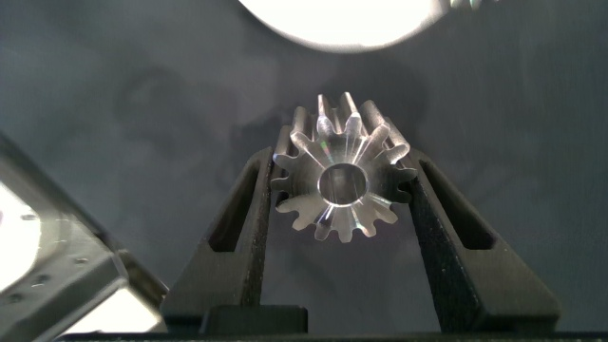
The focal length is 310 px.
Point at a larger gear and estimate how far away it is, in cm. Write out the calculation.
Pixel: (345, 177)
Endpoints: (315, 238), (373, 104)
Size in pixels = √((373 - 315)² + (238 - 104)²) = 146 px
Actual size ≈ 5.3 cm
Depth = focal length · actual size / size in pixels = 310 · 5.3 / 146 = 11.3 cm
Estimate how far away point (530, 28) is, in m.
0.156
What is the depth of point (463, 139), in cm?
18.2
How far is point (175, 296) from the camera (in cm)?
6.7
